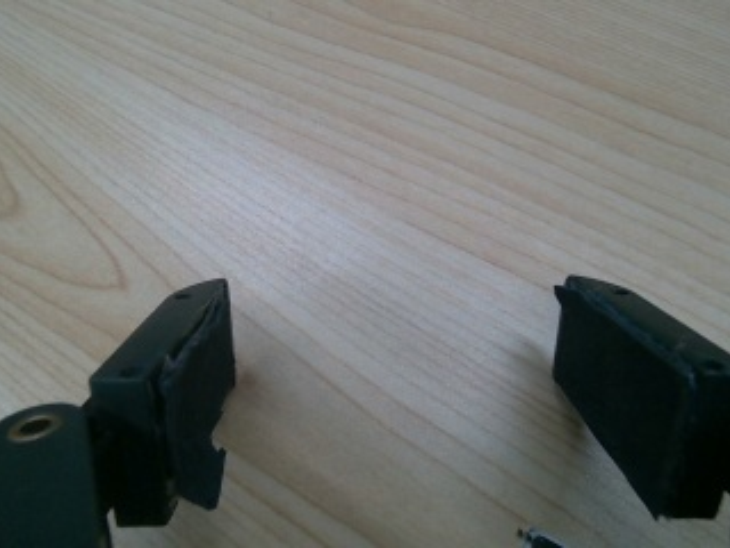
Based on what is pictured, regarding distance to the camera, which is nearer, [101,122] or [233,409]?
[233,409]

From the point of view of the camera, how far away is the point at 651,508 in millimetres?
69

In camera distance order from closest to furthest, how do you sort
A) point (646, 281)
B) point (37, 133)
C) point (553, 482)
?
point (553, 482) → point (646, 281) → point (37, 133)

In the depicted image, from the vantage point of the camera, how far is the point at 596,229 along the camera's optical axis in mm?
129

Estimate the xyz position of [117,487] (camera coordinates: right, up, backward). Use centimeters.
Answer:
(-3.2, -2.8, -6.4)

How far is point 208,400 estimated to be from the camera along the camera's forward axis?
7.7cm

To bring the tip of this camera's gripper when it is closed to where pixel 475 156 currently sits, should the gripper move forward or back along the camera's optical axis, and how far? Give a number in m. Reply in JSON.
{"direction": "forward", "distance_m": 0.027}

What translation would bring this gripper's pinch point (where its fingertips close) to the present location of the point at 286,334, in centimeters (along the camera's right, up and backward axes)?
(-2.5, -0.7, -0.2)

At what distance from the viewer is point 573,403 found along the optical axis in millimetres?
103

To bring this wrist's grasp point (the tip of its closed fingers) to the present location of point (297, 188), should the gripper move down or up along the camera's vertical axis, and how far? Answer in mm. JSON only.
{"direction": "up", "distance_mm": 29}

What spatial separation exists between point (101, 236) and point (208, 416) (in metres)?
0.073

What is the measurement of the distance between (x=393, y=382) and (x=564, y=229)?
6.1 cm

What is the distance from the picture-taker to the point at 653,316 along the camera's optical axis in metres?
0.075

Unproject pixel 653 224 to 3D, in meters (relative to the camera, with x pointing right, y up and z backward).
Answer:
(0.075, 0.013, -0.130)

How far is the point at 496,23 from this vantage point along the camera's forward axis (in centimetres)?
16.9

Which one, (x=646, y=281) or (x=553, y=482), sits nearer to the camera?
(x=553, y=482)

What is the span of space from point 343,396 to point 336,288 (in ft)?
0.085

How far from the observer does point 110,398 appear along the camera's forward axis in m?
0.061

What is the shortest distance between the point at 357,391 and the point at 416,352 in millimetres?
16

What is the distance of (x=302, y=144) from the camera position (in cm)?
14.0

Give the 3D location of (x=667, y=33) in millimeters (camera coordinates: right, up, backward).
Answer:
(102, 81, -168)

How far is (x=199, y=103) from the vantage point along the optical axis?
0.486 feet

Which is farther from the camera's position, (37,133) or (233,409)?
(37,133)

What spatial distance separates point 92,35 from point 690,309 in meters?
0.196

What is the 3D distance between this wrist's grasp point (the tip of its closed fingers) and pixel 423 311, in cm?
0.9

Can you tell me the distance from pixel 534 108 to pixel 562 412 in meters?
0.090

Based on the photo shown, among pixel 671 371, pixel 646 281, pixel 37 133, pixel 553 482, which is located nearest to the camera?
pixel 671 371
